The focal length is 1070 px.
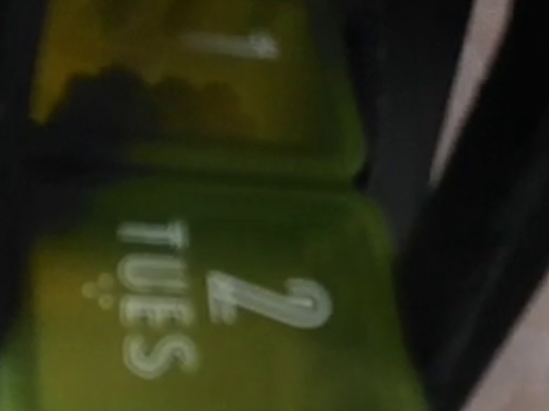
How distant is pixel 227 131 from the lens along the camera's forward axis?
104 mm

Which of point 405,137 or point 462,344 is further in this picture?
point 405,137

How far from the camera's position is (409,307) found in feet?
0.333

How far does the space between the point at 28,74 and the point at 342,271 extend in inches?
1.58

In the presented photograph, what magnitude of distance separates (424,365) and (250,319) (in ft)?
0.058

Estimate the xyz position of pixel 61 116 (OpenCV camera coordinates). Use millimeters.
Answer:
(-20, -8, 98)

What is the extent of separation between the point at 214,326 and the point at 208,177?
0.015m

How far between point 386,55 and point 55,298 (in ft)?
0.170

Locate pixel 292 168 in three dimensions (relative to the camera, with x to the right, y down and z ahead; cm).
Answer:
(0.2, -0.4, 10.5)

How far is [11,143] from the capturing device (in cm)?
7.4

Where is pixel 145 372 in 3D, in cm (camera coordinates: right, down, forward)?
(-1.1, 1.4, 8.8)

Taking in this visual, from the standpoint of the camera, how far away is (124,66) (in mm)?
104

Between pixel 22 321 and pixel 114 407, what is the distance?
1.0 cm

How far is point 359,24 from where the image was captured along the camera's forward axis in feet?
0.404

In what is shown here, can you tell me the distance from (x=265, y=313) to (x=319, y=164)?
0.018 metres

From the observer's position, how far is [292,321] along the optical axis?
9.6cm

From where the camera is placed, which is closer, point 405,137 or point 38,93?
point 38,93

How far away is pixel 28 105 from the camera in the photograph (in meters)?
0.074

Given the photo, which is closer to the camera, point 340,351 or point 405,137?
point 340,351

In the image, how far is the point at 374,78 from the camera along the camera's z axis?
12.1cm

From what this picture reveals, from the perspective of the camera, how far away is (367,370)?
97 millimetres
